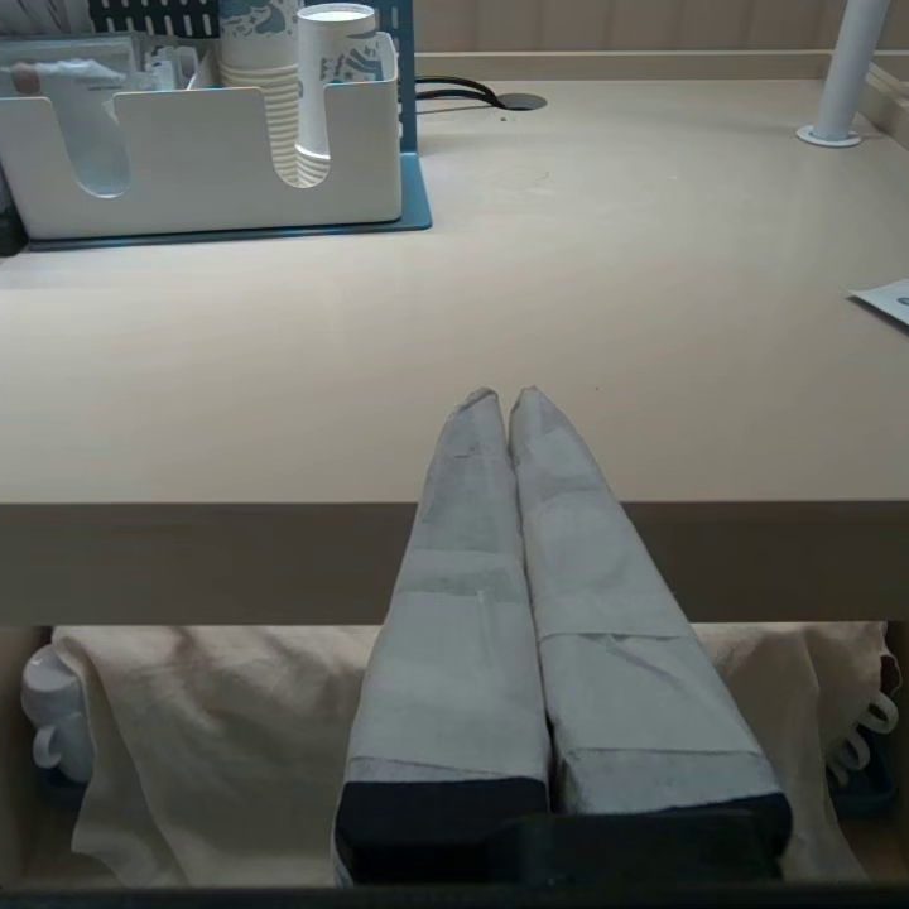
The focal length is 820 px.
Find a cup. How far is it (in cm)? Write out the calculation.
Pixel: (341, 58)
Endpoints: (301, 79), (383, 78)
Size in the image = √((383 − 301)² + (79 − 78)²) = 82 px
True size ≈ 5.6 cm
Distance from the camera = focal length × true size / size in the image = 820 × 5.6 / 82 = 56.0 cm
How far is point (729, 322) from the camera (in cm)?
51.1
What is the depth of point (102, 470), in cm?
41.3
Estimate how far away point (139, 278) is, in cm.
56.5
